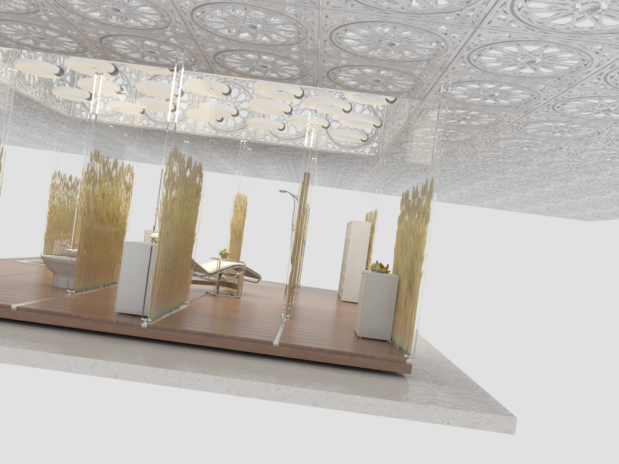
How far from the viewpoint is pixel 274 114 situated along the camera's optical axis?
10251 mm

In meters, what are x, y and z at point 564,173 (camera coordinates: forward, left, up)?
(11.00, -4.53, 1.04)

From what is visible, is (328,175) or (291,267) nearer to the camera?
(291,267)

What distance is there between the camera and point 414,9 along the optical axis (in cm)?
464

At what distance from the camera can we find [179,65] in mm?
5899

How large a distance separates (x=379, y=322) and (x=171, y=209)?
2.53m

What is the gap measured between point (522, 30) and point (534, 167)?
6506 millimetres

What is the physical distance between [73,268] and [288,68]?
134 inches

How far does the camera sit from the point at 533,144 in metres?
8.88

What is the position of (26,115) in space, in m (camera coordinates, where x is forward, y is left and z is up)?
(12.51, 5.79, 2.39)

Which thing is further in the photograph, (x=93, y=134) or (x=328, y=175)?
(x=328, y=175)

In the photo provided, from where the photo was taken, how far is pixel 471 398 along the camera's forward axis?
17.0 ft

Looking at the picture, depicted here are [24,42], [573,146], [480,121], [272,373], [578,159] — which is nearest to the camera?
[272,373]

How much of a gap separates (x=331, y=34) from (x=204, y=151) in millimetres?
2493

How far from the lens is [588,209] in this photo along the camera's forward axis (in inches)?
631

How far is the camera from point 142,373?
15.5 feet

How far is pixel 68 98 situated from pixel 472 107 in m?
7.55

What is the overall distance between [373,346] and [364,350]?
358 millimetres

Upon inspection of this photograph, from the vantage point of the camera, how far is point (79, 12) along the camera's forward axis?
571cm

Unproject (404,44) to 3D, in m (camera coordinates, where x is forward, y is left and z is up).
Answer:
(5.43, -0.83, 1.64)

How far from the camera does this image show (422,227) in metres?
5.72

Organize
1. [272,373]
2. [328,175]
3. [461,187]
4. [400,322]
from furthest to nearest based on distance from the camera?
[328,175], [461,187], [400,322], [272,373]
